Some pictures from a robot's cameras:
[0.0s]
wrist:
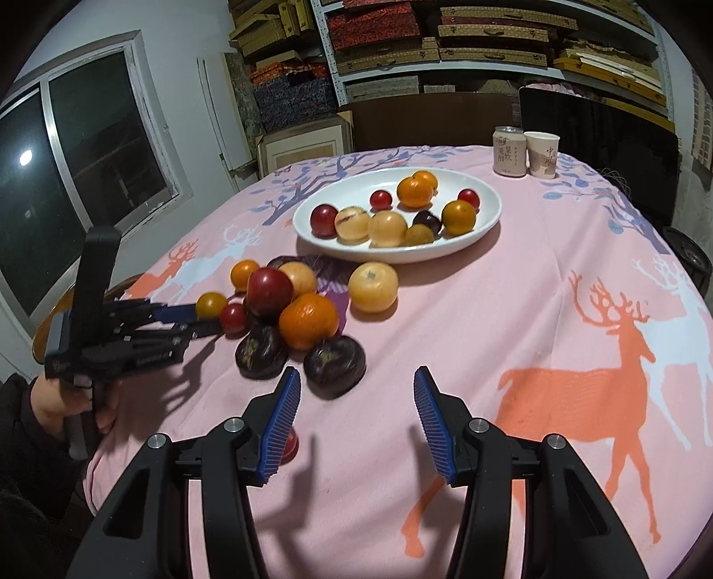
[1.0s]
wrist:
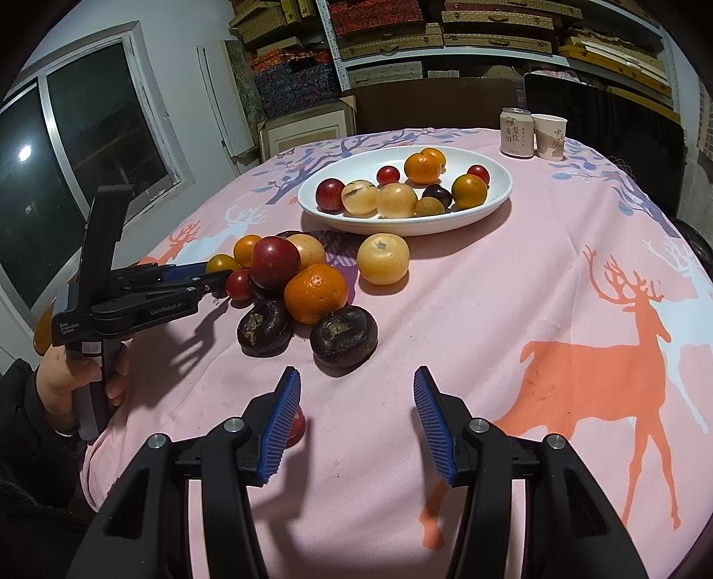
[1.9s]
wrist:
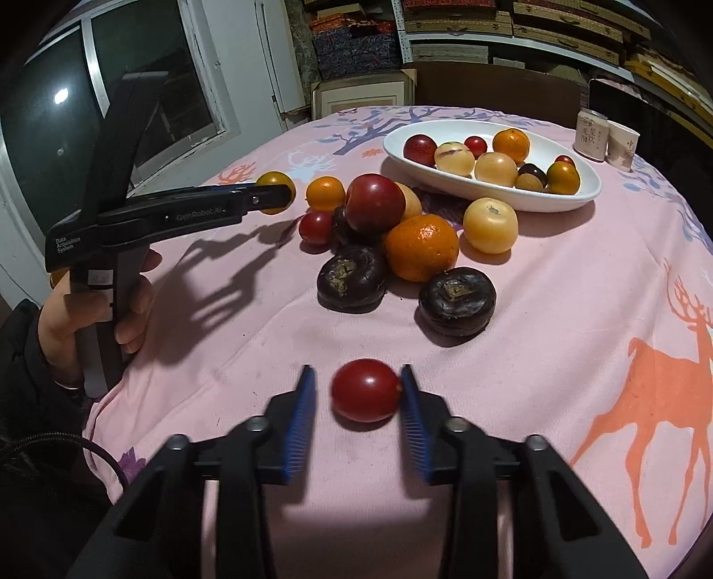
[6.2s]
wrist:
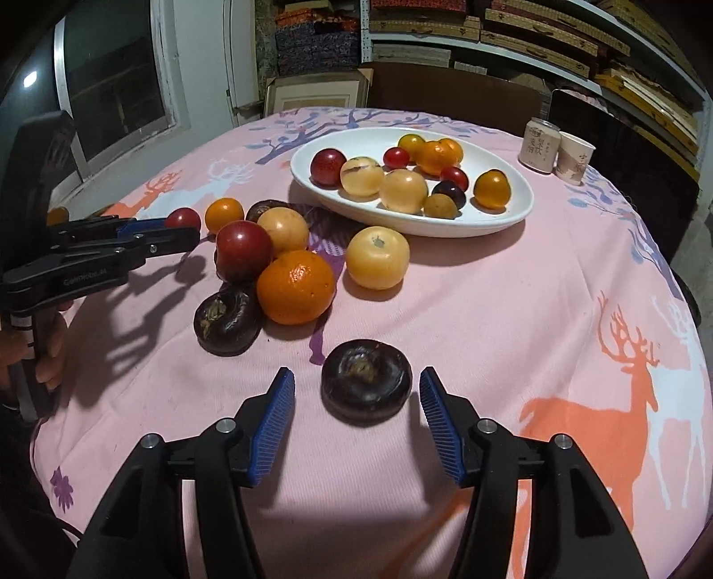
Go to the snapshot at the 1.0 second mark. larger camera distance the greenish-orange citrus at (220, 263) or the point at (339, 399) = The greenish-orange citrus at (220, 263)
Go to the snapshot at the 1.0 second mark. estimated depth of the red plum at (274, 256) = 189mm
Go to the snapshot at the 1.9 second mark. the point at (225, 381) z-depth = 143mm
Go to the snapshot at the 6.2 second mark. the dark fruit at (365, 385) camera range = 117mm
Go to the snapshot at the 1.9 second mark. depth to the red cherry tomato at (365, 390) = 106mm
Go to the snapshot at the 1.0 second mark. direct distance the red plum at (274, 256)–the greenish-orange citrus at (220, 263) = 94mm
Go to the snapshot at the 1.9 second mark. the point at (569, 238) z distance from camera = 173mm
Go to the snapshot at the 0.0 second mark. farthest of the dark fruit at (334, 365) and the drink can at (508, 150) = The drink can
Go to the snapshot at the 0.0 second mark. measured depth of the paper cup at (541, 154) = 357mm
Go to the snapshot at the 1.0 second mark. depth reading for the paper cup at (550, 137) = 328mm
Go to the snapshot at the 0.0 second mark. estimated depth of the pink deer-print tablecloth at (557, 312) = 168mm
